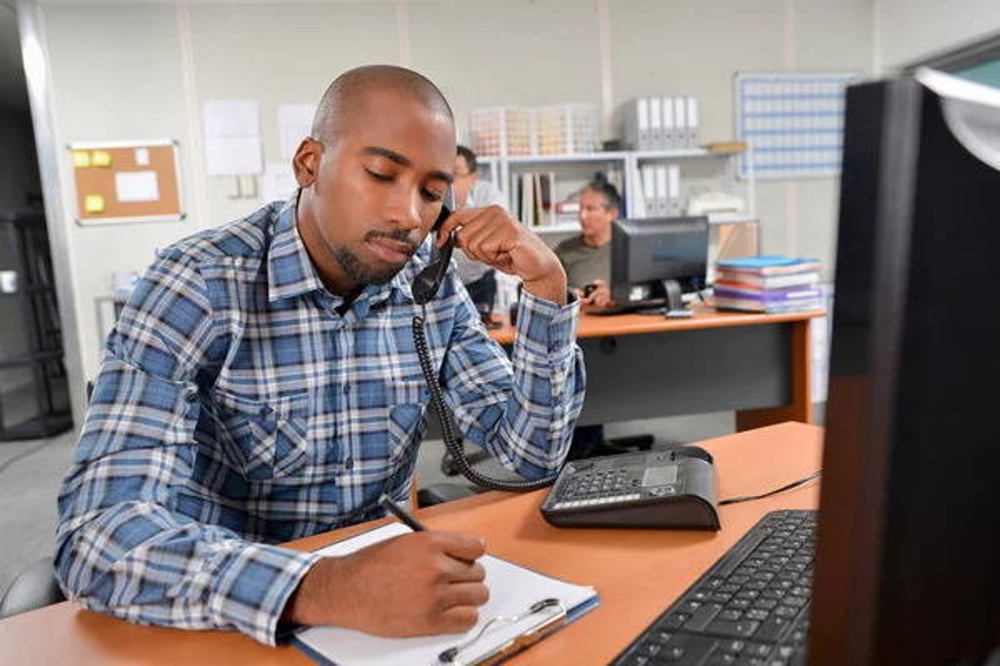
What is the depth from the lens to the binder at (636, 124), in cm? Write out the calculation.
Opposite edges: (634, 98), (637, 150)
Physical size across the view ~ 32.2 cm
Apparent size = sqrt((637 - 634)**2 + (150 - 98)**2) = 52 px
Focal length ~ 740 px
Distance = focal length * physical size / apparent size = 740 * 32.2 / 52 = 458.2 cm
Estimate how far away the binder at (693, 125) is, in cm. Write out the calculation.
Opposite edges: (692, 96), (693, 147)
Physical size across the view ~ 32.5 cm
Apparent size = sqrt((693 - 692)**2 + (147 - 96)**2) = 51 px
Distance = focal length * physical size / apparent size = 740 * 32.5 / 51 = 471.6 cm
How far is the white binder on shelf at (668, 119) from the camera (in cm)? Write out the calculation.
Opposite edges: (667, 96), (668, 149)
Physical size across the view ~ 33.0 cm
Apparent size = sqrt((668 - 667)**2 + (149 - 96)**2) = 53 px
Distance = focal length * physical size / apparent size = 740 * 33.0 / 53 = 460.8 cm
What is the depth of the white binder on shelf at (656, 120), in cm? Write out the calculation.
Opposite edges: (655, 97), (656, 149)
Physical size across the view ~ 32.7 cm
Apparent size = sqrt((656 - 655)**2 + (149 - 97)**2) = 52 px
Distance = focal length * physical size / apparent size = 740 * 32.7 / 52 = 465.3 cm
